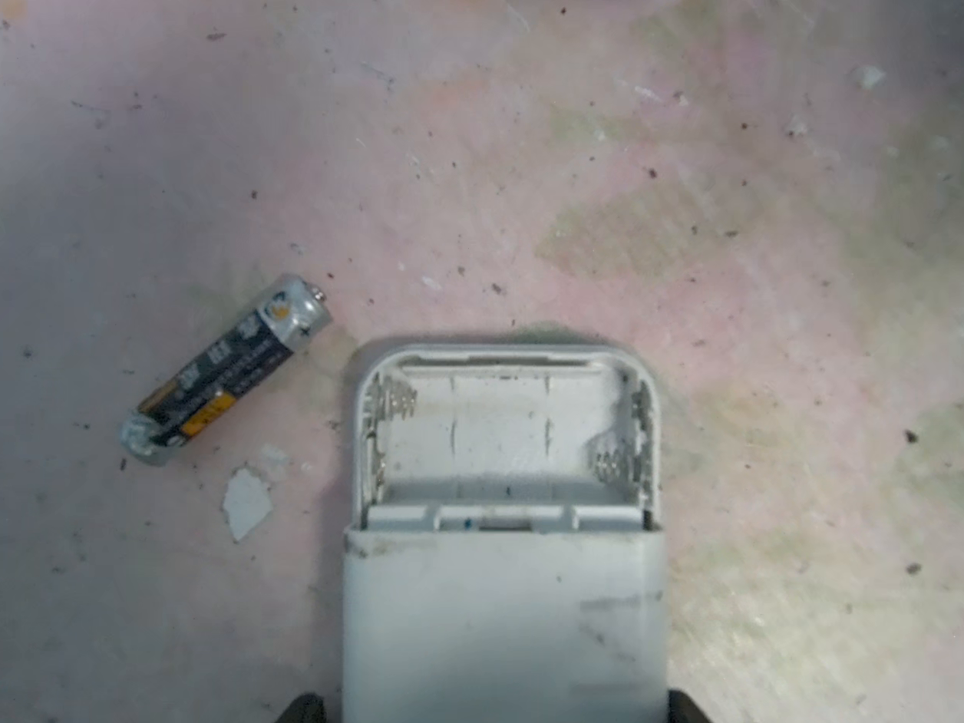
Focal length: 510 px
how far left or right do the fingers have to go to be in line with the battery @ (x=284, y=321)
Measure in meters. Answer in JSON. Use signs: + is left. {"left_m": 0.036}
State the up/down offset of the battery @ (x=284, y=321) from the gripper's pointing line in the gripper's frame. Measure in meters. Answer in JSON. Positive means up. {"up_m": 0.060}
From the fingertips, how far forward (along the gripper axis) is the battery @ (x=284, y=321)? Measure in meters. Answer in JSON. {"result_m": 0.030}
